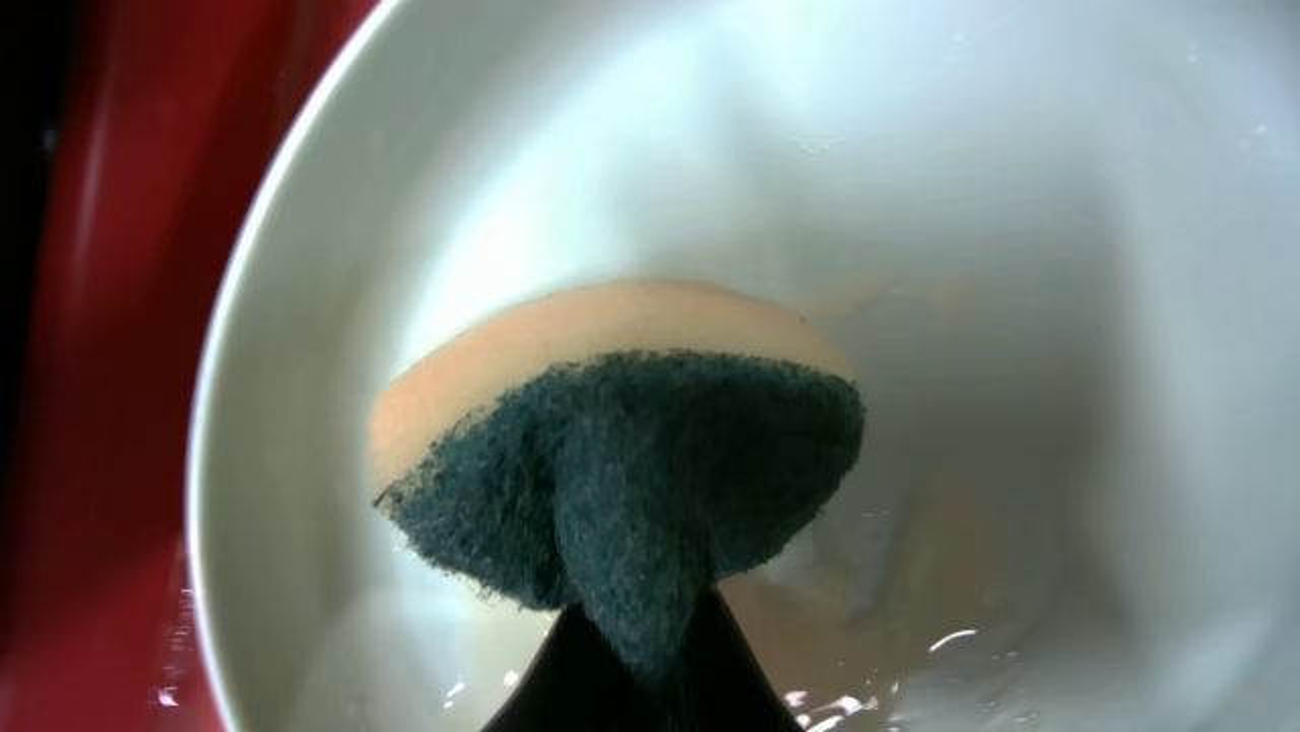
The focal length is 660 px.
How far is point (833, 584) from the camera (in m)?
0.10
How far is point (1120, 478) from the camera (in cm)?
10.2
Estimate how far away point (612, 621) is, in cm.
7.7
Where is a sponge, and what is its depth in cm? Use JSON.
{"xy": [620, 436], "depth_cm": 7.8}
